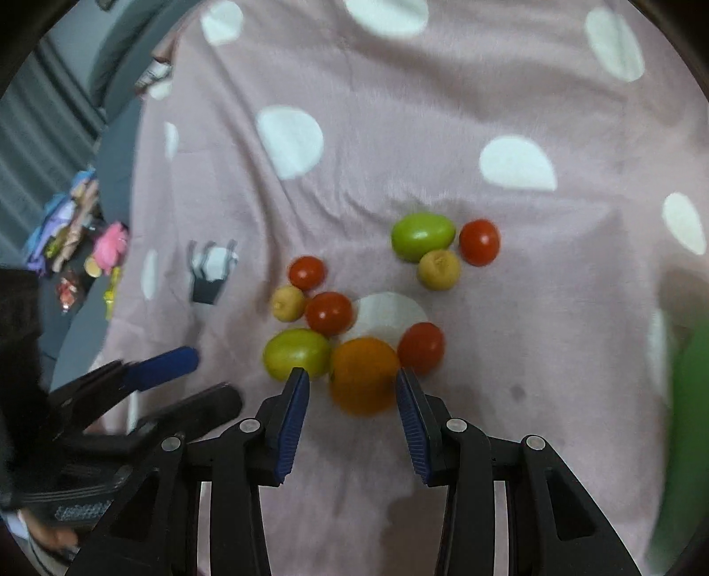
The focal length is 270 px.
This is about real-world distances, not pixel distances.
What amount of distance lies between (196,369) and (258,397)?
4.8 cm

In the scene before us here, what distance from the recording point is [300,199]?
0.677 feet

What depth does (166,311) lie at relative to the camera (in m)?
0.229

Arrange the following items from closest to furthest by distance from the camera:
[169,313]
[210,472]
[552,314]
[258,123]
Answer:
[210,472] < [552,314] < [258,123] < [169,313]

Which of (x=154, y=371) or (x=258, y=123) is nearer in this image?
(x=154, y=371)

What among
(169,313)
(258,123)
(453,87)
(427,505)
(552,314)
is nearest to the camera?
(427,505)

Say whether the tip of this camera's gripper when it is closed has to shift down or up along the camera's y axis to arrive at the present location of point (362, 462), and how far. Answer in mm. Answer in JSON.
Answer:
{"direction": "down", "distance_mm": 44}

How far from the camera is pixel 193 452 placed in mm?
64

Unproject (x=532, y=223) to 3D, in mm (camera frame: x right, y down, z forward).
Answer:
(117, -52, 144)

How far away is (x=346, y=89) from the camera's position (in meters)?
0.184

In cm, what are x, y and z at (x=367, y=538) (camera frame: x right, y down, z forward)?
(0.7, 11.3, 9.5)

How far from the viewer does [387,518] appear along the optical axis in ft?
0.326

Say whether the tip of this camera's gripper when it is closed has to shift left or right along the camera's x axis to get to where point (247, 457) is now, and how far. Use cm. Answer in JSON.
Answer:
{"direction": "left", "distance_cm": 3.1}

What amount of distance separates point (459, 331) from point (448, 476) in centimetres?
9.5

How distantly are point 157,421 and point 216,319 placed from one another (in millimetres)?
101

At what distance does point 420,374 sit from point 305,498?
92mm

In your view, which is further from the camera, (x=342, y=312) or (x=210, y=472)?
(x=342, y=312)

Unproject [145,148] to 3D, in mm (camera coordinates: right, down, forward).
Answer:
(-315, -235, 272)

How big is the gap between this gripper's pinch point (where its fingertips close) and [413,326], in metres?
0.041

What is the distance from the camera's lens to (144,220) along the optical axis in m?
0.299

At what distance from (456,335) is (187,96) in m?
0.361

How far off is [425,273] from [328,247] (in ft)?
0.301

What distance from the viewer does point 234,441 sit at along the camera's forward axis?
0.223ft

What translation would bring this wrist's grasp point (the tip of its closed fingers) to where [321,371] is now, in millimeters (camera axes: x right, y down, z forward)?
(-19, 2, 22)

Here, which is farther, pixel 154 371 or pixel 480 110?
pixel 480 110

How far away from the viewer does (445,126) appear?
178mm

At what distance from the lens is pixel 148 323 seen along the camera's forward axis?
0.223 meters
